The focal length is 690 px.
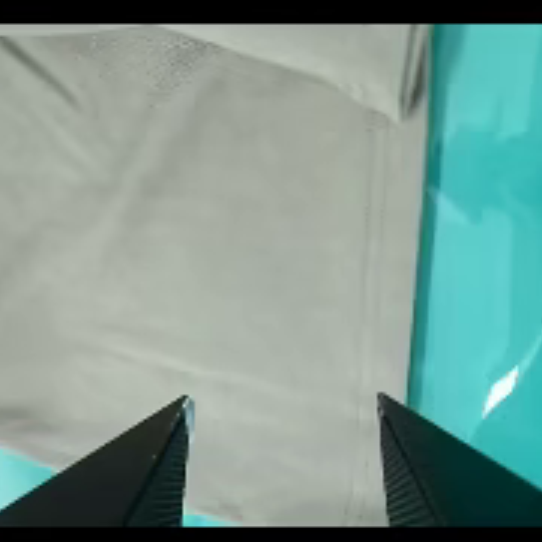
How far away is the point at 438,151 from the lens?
271 mm

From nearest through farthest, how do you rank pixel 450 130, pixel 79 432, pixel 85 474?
pixel 85 474, pixel 450 130, pixel 79 432

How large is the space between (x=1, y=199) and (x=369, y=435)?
22.0 centimetres

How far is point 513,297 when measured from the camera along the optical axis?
274mm

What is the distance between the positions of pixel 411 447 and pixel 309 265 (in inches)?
6.85

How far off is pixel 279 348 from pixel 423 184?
0.324ft

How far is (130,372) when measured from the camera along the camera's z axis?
1.153ft

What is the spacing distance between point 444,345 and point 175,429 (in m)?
0.170

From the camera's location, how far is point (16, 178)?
345 millimetres

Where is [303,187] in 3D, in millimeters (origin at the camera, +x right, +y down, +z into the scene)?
(14, -35, 294)

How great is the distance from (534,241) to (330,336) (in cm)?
9.3

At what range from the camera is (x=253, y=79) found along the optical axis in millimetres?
289

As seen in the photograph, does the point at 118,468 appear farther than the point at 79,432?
No

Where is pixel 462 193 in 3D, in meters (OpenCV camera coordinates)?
(0.074, -0.030, 0.272)

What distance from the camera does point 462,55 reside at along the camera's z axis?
0.260 metres

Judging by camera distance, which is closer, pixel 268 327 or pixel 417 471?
pixel 417 471

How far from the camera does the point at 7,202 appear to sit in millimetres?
352

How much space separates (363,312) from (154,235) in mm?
105

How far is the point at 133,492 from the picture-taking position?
0.394ft

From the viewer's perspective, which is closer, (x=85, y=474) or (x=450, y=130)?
(x=85, y=474)

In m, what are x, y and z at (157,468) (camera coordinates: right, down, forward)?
(-0.023, 0.039, 0.134)

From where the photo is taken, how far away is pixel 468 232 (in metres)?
0.274

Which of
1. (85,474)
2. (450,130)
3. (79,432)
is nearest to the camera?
(85,474)
